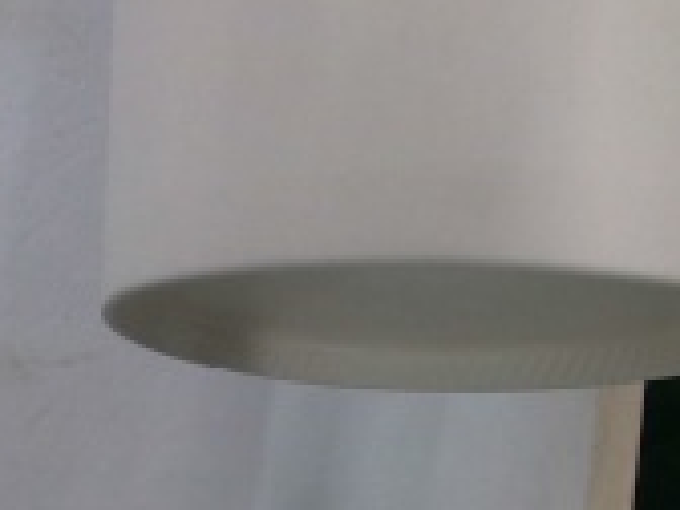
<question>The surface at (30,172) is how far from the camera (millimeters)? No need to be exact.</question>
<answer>185 mm</answer>
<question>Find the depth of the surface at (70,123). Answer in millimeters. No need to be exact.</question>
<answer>189 mm</answer>
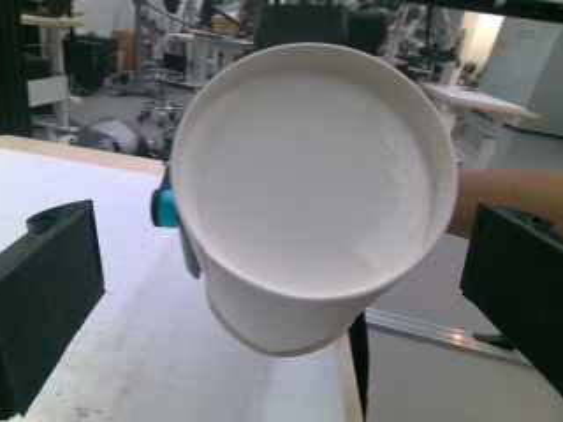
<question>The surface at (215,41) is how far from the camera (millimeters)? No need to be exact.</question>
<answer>1773 mm</answer>
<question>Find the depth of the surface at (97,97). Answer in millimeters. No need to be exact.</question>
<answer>3549 mm</answer>
